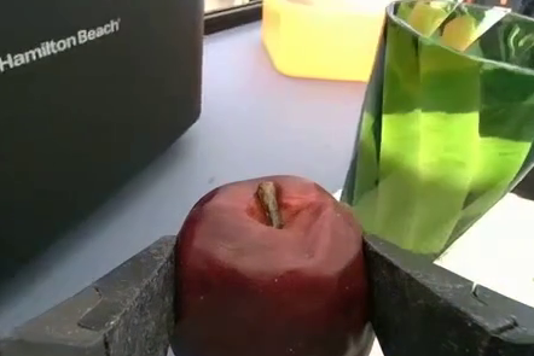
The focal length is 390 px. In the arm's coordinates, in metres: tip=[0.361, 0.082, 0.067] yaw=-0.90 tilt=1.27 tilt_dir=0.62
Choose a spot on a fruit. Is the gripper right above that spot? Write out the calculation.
Fruit: at (271, 342)
Going straight down, the gripper lands at: (266, 257)
Error right in the image ≈ -0.001 m
Error up in the image ≈ -0.025 m
Image right, in the arm's axes = (cos(yaw), sin(yaw)) = (cos(-0.90), sin(-0.90)) = (0.622, -0.783)
Image up, in the arm's axes = (-sin(yaw), cos(yaw)) = (0.783, 0.622)
Move = error right × image right + error up × image up = -0.001 × (0.622, -0.783) + (-0.025) × (0.783, 0.622) = (-0.020, -0.015) m
Goal = tip + move = (0.361, 0.082) + (-0.020, -0.015) = (0.341, 0.067) m
Distance to move = √((-0.020)² + (-0.015)²) = 0.025 m
Lined up (within 0.02 m)? 0.025 ≥ 0.02, so no
